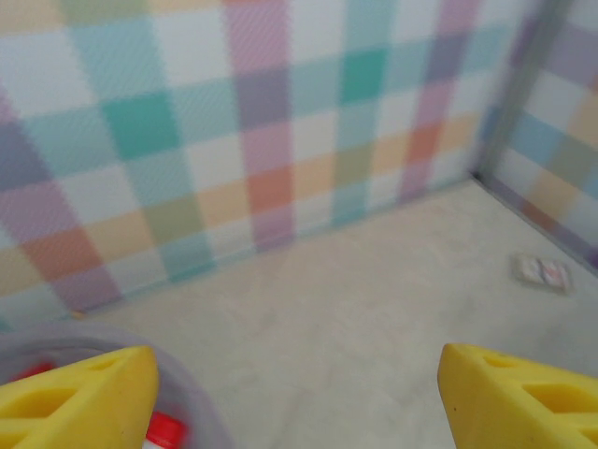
depth at point (297, 246) (centimetres) ... 73
depth at point (482, 340) (centimetres) ... 58
depth at point (130, 174) (centimetres) ... 53
depth at point (120, 278) (centimetres) ... 65
depth at point (349, 271) (centimetres) ... 69
depth at point (485, 83) (centimetres) ... 74
measured depth of point (106, 58) (centimetres) ... 42
3D distance between point (485, 83) and point (120, 278) (centimetres) ... 80
